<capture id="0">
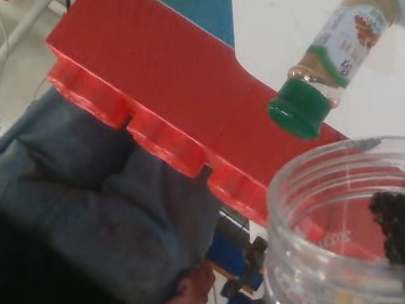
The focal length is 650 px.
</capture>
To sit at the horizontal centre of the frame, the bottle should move left.
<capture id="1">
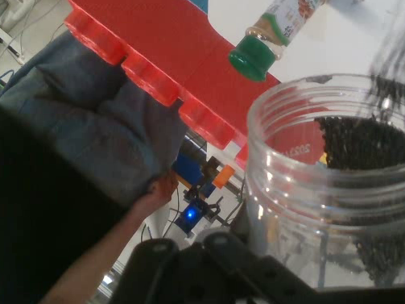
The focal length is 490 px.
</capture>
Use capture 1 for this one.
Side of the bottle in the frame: right.
